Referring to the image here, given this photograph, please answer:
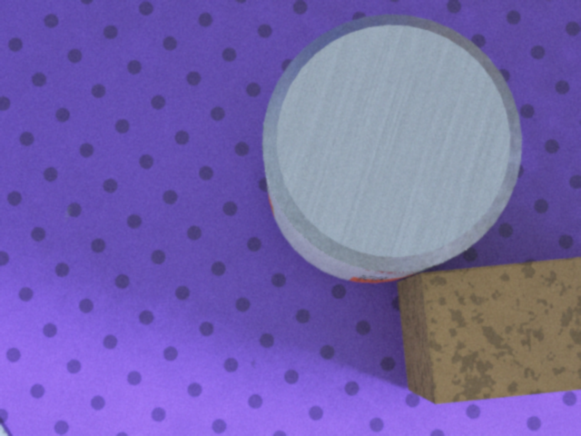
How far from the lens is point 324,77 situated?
39.7 cm

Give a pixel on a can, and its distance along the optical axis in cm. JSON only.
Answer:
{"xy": [389, 147], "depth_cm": 39.6}

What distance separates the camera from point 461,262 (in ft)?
1.652

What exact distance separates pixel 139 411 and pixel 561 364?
0.533 ft

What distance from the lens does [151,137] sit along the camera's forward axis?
506 millimetres

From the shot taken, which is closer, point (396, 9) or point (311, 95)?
point (311, 95)

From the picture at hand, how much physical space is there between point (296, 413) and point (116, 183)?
10.5 centimetres

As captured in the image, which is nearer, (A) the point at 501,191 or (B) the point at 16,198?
(A) the point at 501,191

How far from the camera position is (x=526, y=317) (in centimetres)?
41.0

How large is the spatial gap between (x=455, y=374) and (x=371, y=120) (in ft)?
0.257

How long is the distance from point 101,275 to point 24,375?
0.146 feet

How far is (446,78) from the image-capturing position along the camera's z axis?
39.7cm

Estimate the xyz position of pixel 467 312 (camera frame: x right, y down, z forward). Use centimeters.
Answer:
(5.2, 2.8, 41.0)

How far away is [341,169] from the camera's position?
39.5cm

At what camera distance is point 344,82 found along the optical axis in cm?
39.7

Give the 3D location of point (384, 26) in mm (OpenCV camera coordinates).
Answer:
(27, -54, 398)

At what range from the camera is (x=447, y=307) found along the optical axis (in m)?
0.410

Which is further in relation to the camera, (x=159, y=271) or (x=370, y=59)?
(x=159, y=271)
